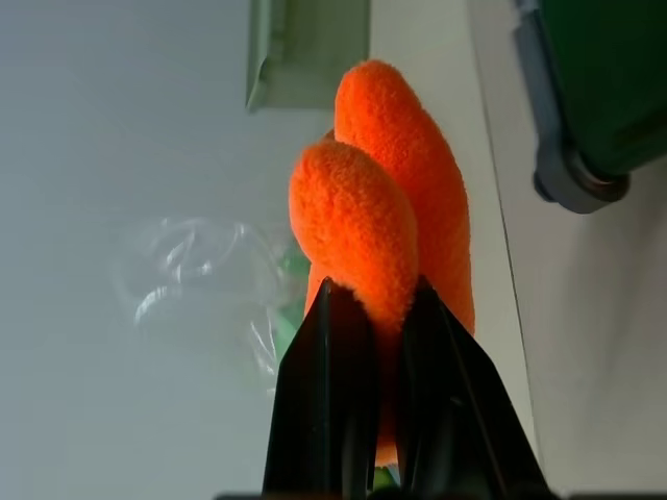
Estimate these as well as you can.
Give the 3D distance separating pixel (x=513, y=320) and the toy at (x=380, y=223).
0.234 metres
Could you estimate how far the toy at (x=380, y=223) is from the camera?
0.068 metres
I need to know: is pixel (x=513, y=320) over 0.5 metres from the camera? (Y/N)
N
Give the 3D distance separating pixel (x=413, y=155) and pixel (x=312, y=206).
0.033 metres
